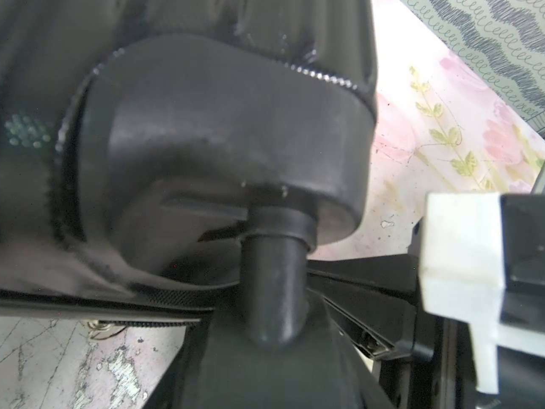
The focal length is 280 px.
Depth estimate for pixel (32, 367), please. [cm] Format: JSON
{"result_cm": 20.6}
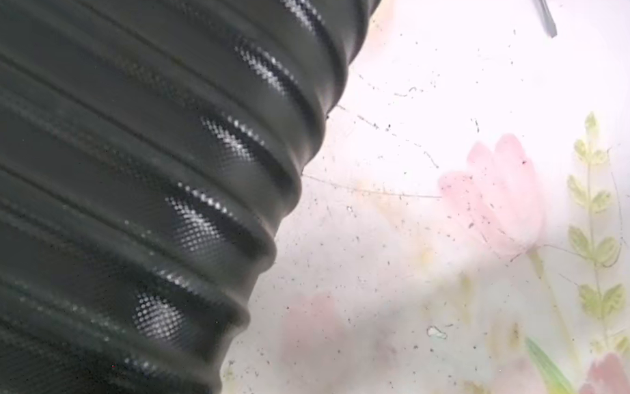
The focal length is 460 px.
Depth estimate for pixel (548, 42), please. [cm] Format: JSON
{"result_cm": 48.0}
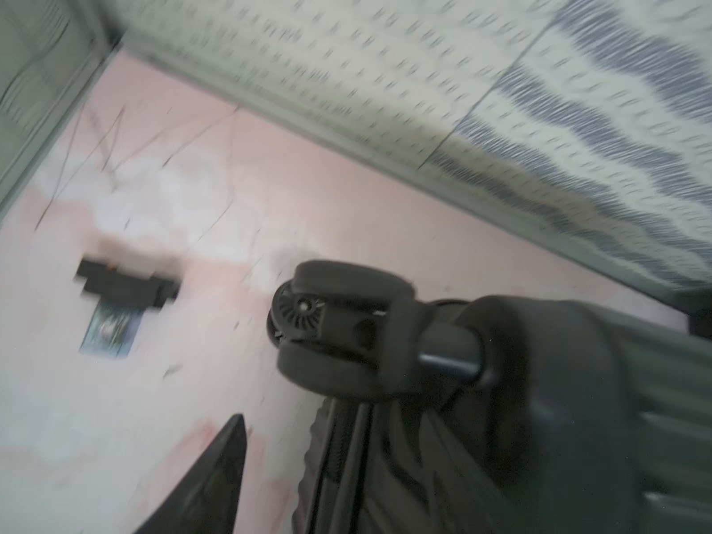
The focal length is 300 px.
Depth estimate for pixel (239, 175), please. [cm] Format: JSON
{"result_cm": 30.1}
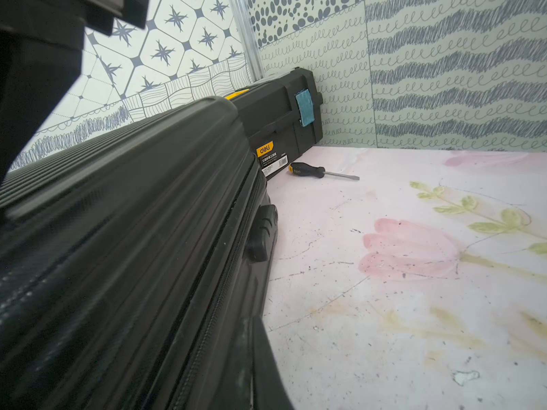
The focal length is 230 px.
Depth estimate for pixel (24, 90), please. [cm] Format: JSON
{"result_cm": 6.1}
